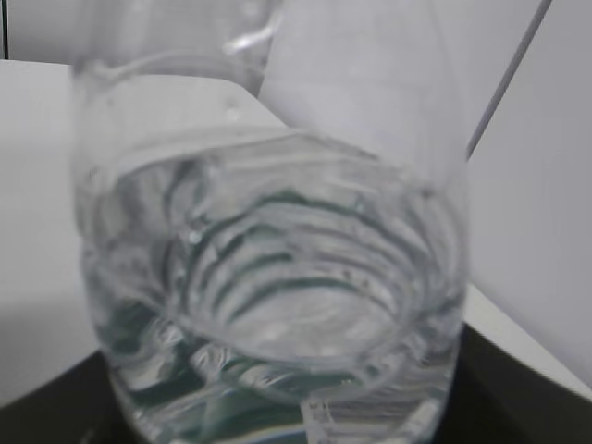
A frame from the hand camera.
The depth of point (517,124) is 338 millimeters.
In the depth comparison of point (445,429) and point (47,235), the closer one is point (445,429).
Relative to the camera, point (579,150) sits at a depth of 308 millimeters.
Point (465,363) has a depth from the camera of 77 millimeters.
